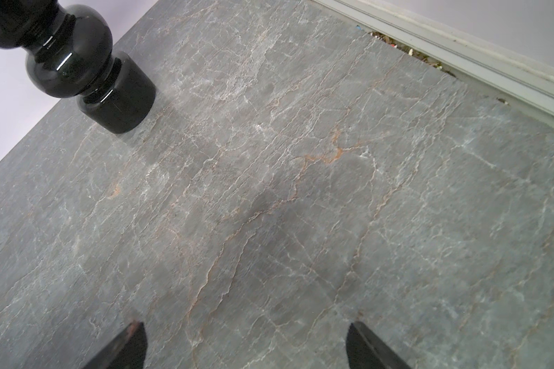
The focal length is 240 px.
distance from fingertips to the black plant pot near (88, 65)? 28.7 cm
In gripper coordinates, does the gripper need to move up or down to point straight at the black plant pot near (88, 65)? up
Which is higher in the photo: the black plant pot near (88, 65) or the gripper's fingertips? the black plant pot near (88, 65)
